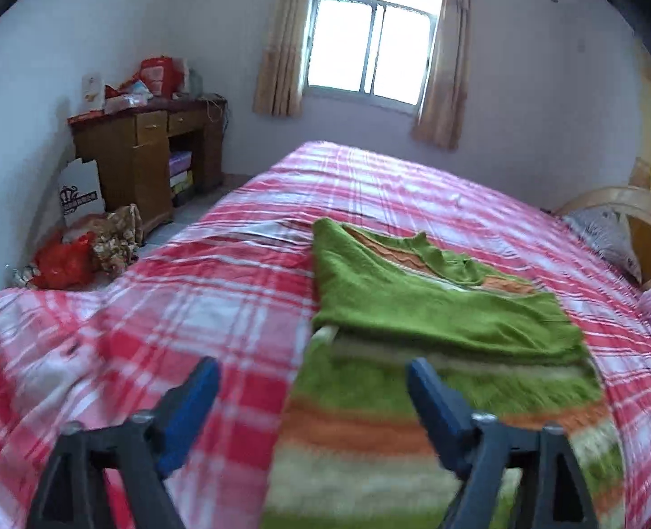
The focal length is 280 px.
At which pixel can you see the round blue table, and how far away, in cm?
I can't tell, because I don't see any round blue table.
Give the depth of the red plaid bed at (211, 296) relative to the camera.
Roughly 24.7 centimetres from the viewpoint.
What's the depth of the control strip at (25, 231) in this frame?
I can't tell, because I don't see any control strip.
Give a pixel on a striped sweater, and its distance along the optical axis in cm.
(363, 383), 19.5 centimetres
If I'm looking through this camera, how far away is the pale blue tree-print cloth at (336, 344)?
I can't answer that: there isn't a pale blue tree-print cloth in the photo.
